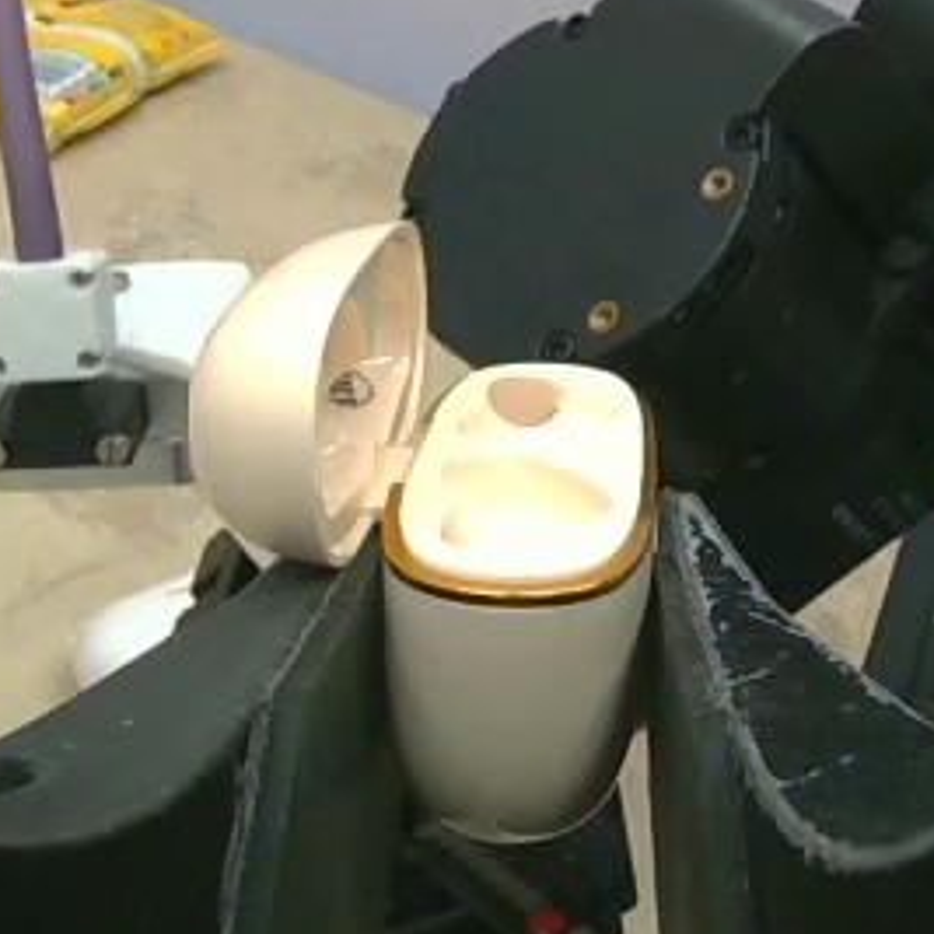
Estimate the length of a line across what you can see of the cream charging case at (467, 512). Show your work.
True size ≈ 4.9 cm
Endpoints: (287, 257), (628, 740)
Apparent size = √((628 - 287)² + (740 - 257)²) = 591 px
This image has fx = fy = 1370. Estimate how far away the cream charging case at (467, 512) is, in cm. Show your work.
Depth = focal length × true size / apparent size = 1370 × 4.9 / 591 = 11.4 cm
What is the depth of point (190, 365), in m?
0.222
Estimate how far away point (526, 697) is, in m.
0.106
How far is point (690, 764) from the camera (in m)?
0.084
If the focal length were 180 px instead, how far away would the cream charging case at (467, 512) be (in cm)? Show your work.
Depth = focal length × true size / apparent size = 180 × 4.9 / 591 = 1.5 cm
